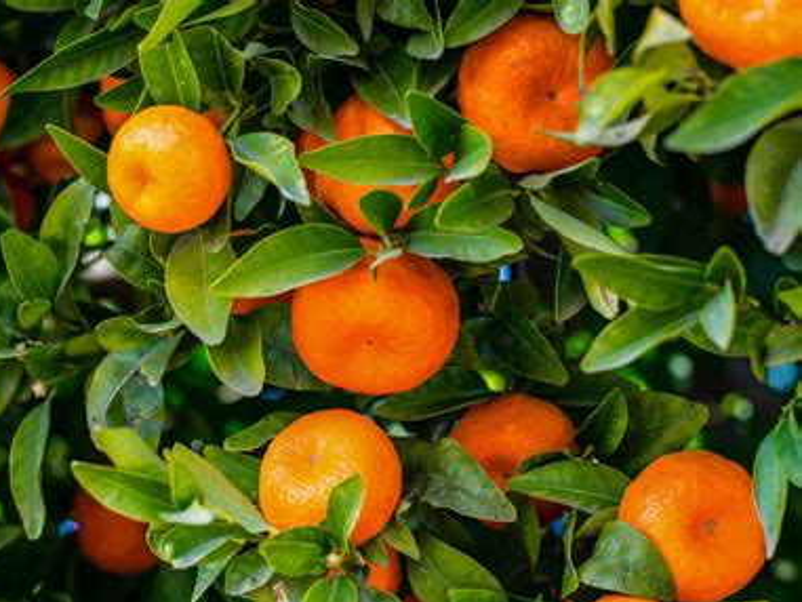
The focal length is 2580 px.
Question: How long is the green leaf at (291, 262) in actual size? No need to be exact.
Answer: That's around 0.06m.

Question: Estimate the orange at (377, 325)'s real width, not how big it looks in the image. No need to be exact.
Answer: Maybe 0.06m.

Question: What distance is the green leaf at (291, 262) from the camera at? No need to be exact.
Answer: Roughly 0.98m from the viewpoint.

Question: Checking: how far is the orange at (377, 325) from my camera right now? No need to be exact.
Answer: The camera is 0.98m from the orange at (377, 325).

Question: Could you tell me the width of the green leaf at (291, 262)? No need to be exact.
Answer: Best guess: 0.02m.

